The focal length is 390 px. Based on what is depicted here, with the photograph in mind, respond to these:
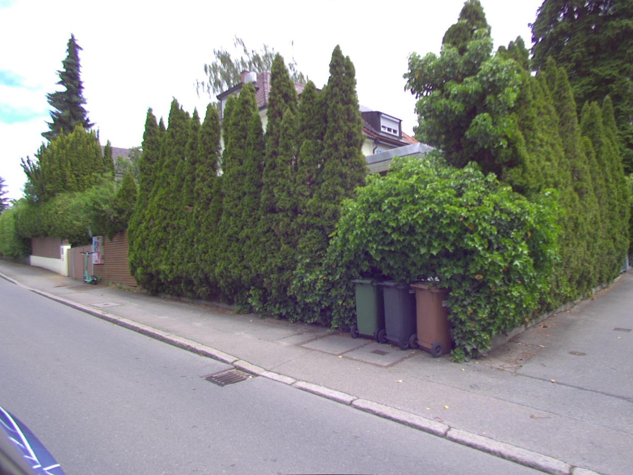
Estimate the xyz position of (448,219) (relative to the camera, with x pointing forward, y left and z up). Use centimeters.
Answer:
(468, -159, 21)

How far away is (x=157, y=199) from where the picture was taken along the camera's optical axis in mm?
10689

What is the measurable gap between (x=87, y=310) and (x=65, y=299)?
2.50 meters

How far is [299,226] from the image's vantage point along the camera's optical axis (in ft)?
22.5

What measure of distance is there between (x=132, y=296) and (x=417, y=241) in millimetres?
9356

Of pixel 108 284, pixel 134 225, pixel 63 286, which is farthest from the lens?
pixel 63 286

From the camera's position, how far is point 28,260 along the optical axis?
2632cm

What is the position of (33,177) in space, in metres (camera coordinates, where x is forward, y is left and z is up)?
(18.71, 12.98, 2.67)

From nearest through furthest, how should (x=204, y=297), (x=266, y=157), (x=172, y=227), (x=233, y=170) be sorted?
(x=266, y=157) < (x=233, y=170) < (x=204, y=297) < (x=172, y=227)

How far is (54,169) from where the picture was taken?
18633 millimetres

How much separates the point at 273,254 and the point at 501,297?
4045 millimetres

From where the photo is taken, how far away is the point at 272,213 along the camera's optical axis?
296 inches

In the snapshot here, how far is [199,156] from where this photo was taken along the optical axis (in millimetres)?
10099

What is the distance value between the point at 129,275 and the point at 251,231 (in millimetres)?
5492

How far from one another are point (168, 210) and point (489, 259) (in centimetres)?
839

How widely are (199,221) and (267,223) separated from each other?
7.85 ft

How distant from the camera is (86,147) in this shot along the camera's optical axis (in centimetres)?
1934

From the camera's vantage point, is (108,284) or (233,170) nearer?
(233,170)

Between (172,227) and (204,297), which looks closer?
(204,297)

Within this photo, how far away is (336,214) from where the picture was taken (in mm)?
6466

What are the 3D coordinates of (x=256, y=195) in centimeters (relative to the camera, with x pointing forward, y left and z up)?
(794, 118, 82)

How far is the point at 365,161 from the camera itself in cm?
664

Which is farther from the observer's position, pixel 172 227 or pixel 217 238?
pixel 172 227
